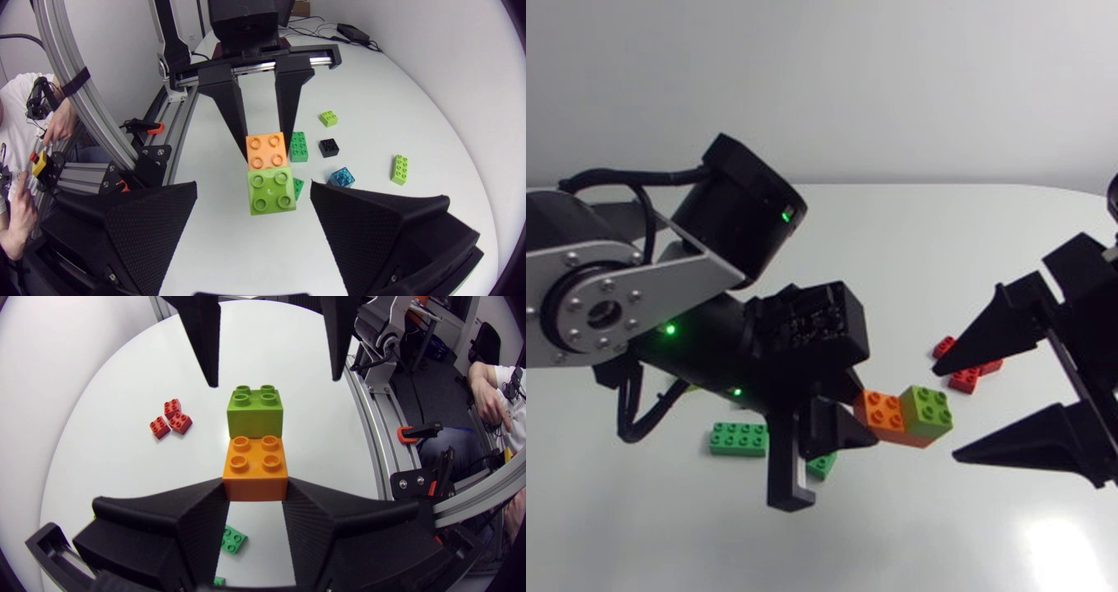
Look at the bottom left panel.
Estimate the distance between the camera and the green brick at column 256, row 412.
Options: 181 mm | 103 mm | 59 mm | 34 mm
103 mm
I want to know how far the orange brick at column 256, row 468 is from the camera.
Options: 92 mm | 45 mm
92 mm
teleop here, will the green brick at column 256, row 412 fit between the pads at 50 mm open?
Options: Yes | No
Yes
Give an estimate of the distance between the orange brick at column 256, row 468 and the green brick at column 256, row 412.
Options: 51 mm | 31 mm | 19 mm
31 mm
